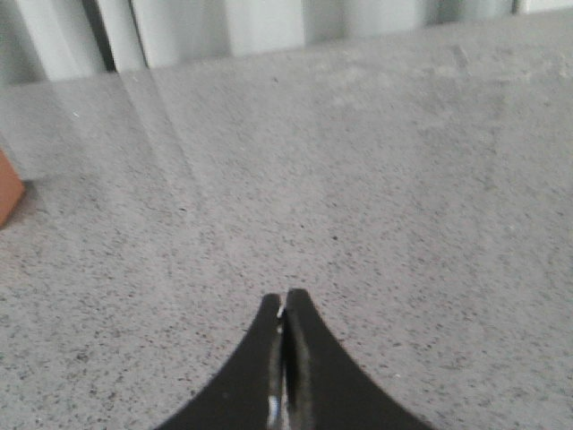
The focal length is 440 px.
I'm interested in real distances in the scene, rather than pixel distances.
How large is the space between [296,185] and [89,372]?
7.75 inches

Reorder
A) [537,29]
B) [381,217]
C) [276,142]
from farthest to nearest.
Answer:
[537,29] → [276,142] → [381,217]

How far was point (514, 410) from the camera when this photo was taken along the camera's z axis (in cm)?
19.7

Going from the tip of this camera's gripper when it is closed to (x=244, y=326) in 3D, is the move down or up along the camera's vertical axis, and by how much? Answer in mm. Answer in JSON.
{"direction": "down", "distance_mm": 37}

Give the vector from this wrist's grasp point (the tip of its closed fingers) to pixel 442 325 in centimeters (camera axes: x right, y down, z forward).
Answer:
(8.2, 3.3, 12.0)

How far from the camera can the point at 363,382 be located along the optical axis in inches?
2.85

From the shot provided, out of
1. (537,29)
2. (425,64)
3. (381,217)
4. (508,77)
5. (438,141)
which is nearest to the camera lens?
(381,217)

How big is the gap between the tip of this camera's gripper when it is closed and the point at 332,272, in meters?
0.16

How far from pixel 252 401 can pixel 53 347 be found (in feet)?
0.77

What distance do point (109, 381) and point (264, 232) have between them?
13.5 cm

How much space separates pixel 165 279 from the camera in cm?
29.0

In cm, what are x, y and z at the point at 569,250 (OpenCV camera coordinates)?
(17.3, 2.8, 26.9)

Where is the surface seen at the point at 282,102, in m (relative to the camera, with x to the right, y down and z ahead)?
(-0.001, -0.114, 0.495)

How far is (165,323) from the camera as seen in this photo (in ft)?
0.85

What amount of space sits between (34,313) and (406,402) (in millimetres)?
228

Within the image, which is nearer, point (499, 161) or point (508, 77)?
point (499, 161)

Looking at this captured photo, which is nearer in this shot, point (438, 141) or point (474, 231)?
point (474, 231)

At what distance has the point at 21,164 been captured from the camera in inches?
17.61

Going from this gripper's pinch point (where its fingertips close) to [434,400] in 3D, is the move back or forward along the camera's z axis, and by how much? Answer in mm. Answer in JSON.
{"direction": "forward", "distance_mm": 88}

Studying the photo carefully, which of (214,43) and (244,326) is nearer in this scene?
(244,326)

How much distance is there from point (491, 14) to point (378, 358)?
59.2cm

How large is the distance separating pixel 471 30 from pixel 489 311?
0.49 meters

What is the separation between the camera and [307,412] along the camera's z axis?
0.07m

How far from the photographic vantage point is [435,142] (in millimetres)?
387

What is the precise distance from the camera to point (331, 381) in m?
0.07

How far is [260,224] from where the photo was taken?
1.065 ft

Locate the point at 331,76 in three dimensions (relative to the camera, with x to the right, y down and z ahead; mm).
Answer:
(59, -156, 538)
